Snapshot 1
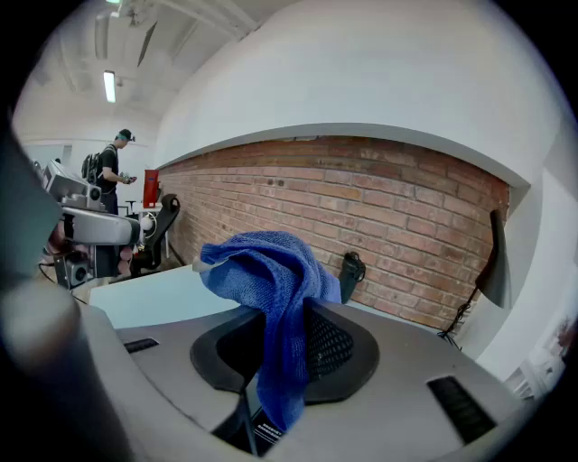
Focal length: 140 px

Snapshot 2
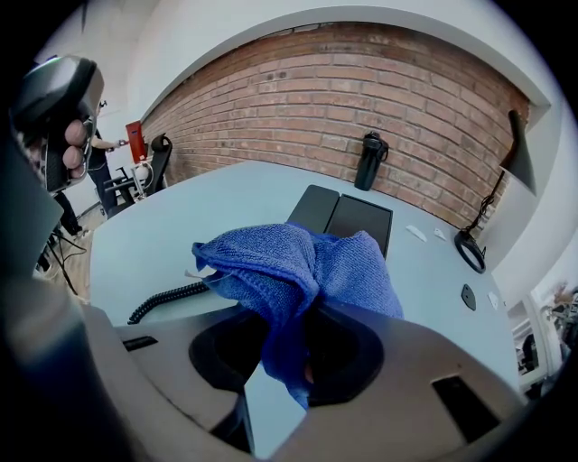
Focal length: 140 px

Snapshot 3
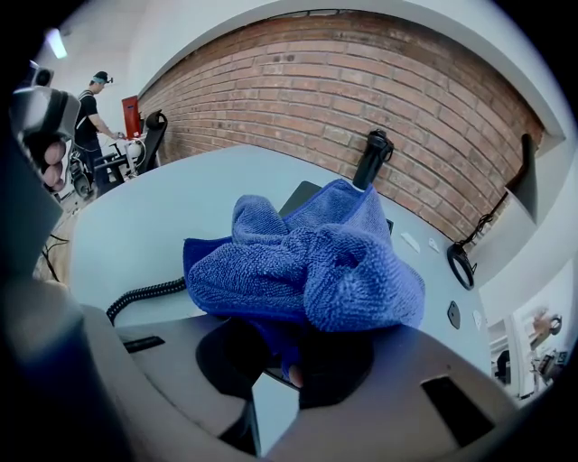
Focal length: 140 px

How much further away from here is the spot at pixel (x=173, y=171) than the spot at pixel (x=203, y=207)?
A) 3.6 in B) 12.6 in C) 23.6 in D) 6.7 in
A) 3.6 in
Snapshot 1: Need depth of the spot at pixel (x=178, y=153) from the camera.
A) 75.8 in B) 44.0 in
B) 44.0 in
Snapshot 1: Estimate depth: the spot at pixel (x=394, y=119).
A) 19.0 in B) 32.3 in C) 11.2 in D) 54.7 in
C) 11.2 in
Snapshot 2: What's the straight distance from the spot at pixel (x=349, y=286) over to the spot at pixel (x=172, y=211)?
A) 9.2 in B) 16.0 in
B) 16.0 in
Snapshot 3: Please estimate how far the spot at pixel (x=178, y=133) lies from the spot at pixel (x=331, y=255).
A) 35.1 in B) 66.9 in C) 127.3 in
B) 66.9 in
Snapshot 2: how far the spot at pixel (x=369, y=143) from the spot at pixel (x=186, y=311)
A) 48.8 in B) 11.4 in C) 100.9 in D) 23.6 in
D) 23.6 in
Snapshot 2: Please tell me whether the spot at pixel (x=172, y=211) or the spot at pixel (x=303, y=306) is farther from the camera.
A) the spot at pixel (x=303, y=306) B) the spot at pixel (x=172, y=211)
B) the spot at pixel (x=172, y=211)
